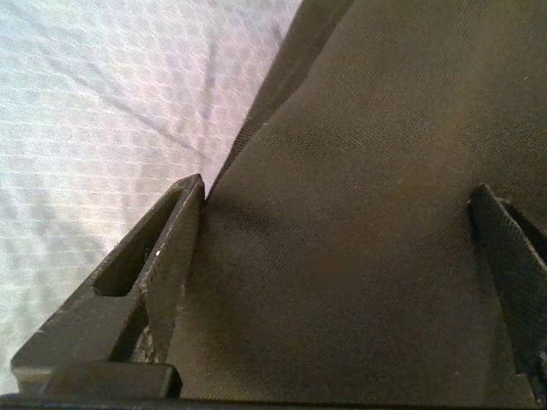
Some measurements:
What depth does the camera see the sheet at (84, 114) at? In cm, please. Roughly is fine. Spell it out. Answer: sixteen centimetres
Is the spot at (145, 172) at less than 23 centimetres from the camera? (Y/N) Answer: Y
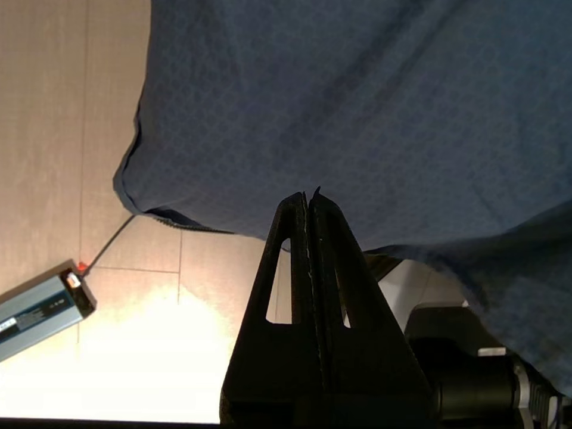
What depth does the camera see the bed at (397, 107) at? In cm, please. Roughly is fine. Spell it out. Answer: twenty-one centimetres
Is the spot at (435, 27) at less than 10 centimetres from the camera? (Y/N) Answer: N
